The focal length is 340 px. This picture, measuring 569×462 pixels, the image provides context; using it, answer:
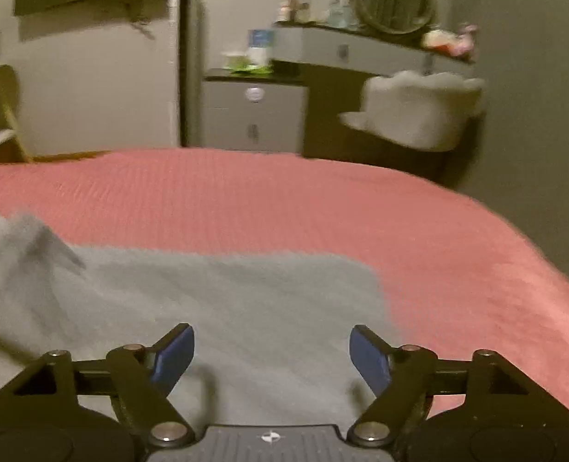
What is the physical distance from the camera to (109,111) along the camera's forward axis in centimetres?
169.4

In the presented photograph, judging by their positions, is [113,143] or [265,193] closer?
[265,193]

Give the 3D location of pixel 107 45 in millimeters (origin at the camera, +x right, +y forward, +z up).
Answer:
(-959, 1521, 1046)

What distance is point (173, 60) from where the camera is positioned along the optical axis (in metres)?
1.415

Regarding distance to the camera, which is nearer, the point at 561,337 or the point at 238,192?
the point at 561,337

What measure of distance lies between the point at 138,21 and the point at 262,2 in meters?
0.669

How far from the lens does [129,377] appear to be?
0.075m

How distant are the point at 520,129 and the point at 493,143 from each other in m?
0.176

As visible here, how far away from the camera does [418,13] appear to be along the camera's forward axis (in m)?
1.533

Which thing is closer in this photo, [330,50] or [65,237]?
[65,237]

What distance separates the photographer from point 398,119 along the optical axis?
1267 millimetres

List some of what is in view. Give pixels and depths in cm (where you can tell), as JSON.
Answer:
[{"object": "white fluffy chair", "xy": [418, 111], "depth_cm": 122.6}, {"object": "pink bedspread", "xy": [312, 196], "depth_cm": 50.4}, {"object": "white cabinet", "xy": [255, 116], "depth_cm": 144.6}, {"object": "pants", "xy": [248, 302]}, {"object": "bunched ridge", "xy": [13, 256]}]

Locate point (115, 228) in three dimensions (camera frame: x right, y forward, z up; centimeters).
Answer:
(-20.4, 38.2, 0.5)

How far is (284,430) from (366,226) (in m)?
0.414

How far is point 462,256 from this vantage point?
0.429 meters

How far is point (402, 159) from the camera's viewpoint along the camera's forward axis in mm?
1705

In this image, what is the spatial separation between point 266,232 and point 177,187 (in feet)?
0.557

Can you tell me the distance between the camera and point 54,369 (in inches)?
2.75
